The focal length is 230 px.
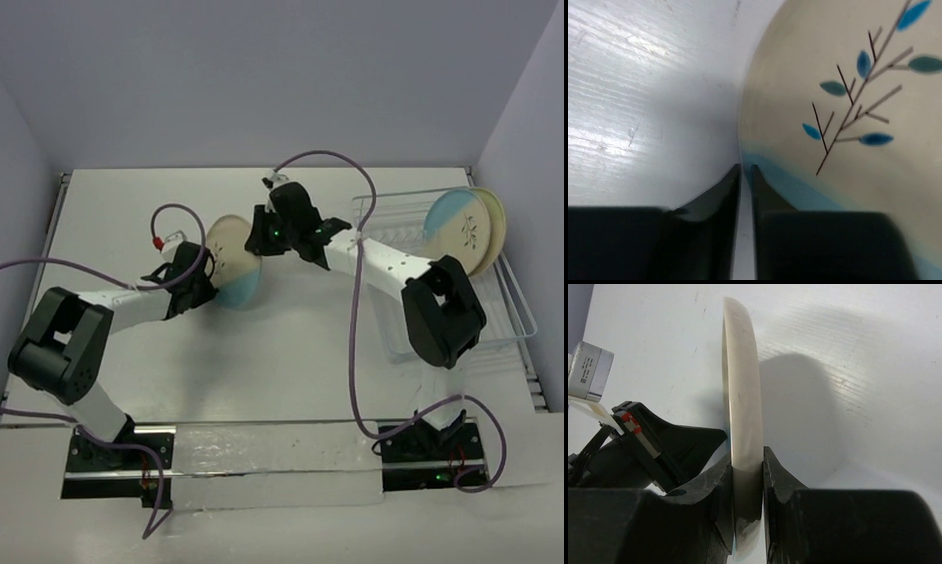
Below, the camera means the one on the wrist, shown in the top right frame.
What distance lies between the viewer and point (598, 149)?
123mm

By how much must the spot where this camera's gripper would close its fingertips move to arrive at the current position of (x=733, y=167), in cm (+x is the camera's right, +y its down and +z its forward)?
(-0.6, -0.2, -1.4)

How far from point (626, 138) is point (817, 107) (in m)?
0.125

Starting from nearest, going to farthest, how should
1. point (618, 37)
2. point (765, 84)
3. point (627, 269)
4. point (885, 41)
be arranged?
1. point (627, 269)
2. point (618, 37)
3. point (765, 84)
4. point (885, 41)

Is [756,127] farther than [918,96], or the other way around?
[918,96]

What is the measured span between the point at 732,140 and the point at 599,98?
7.7 centimetres

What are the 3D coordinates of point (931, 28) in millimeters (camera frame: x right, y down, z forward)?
(132, -84, 168)

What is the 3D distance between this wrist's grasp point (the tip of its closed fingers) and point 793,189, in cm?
4.5

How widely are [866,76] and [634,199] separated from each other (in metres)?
0.180

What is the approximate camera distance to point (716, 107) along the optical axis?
13.8cm

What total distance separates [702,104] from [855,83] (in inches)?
4.45

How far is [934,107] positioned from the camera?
189 mm

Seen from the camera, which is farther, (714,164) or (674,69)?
(714,164)

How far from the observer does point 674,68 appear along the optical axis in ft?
0.412

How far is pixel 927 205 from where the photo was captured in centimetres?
21.0

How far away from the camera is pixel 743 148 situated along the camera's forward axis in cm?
15.0

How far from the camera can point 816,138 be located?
0.171 meters

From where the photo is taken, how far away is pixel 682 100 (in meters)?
0.131

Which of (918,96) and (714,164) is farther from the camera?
(918,96)

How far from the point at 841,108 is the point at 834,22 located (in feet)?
0.196

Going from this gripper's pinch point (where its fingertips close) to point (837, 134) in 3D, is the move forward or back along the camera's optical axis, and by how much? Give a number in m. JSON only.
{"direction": "forward", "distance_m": 0.026}

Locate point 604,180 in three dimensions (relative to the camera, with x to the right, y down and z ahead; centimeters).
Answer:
(-8.4, 2.2, 12.8)

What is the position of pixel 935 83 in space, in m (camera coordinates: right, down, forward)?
(0.147, -0.047, 0.183)

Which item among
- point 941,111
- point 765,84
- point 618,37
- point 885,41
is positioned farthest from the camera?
point 941,111

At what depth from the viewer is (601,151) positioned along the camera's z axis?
0.124m

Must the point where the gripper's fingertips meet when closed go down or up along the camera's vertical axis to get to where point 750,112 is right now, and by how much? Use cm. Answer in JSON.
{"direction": "up", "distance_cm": 3.6}

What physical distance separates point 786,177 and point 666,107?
0.309 feet
